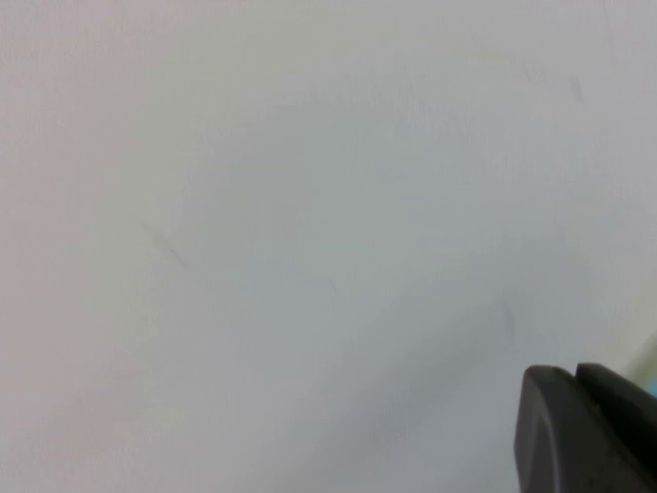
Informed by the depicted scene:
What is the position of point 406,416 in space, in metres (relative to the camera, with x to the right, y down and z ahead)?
(0.045, 0.097, 0.371)

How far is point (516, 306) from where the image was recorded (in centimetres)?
37.2

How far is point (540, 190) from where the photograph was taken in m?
0.340

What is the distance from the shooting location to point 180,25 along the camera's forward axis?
22.2 centimetres

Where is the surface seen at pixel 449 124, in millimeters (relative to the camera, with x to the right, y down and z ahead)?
(55, -60, 293)

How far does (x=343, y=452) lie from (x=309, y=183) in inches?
6.73

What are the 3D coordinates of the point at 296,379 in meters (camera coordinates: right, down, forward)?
(-0.018, 0.064, 0.318)

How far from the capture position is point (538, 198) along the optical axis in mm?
341

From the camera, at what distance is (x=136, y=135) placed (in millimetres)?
229

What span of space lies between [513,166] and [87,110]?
210 millimetres

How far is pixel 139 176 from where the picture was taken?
0.238 m

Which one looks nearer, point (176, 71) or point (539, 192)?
point (176, 71)

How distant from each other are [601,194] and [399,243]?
140 mm

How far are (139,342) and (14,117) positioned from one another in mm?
107

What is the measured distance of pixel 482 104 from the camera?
0.299m

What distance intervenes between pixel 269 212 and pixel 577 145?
18.1 centimetres

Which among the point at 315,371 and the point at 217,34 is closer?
the point at 217,34

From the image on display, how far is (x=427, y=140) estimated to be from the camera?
0.291 m

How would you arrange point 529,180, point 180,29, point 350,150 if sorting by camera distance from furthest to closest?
point 529,180 → point 350,150 → point 180,29

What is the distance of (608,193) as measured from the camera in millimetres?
368

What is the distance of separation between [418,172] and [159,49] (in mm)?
129

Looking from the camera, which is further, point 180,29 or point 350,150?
point 350,150

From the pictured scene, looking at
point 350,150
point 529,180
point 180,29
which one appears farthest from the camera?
point 529,180
